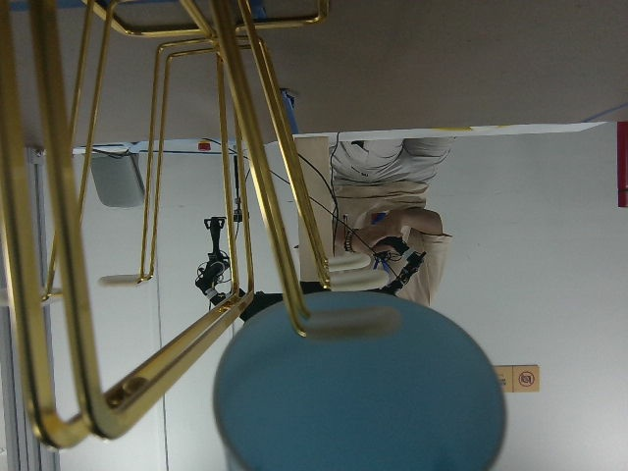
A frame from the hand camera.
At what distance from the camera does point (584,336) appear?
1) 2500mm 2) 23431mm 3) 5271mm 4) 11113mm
1) 2500mm
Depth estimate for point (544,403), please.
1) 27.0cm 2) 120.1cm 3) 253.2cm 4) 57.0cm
3) 253.2cm
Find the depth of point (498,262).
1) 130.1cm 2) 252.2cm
2) 252.2cm
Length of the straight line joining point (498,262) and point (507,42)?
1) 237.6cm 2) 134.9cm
1) 237.6cm
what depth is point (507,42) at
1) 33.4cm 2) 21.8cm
1) 33.4cm
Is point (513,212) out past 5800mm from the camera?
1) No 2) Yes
1) No
